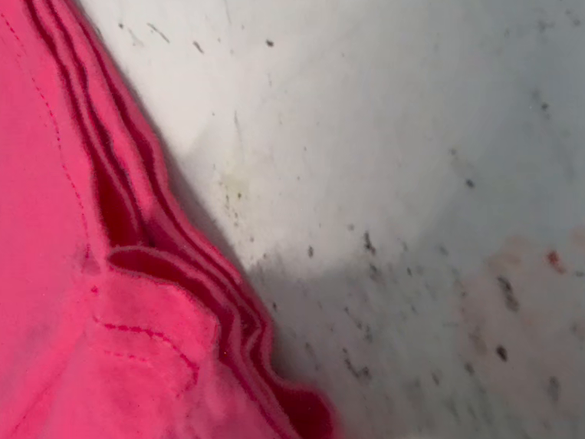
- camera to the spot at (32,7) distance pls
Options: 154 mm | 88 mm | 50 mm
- 154 mm
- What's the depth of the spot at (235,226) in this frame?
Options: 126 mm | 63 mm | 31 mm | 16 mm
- 126 mm
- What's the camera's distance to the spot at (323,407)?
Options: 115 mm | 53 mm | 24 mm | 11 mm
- 115 mm
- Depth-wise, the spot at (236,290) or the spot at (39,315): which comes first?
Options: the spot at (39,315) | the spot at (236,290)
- the spot at (236,290)
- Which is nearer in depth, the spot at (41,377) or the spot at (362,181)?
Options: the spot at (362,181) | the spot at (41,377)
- the spot at (362,181)
